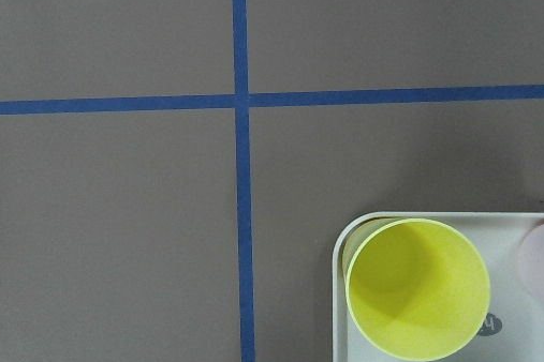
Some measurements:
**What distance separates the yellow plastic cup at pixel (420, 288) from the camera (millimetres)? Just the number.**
334

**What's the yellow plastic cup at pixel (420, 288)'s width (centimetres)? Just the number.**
9.3

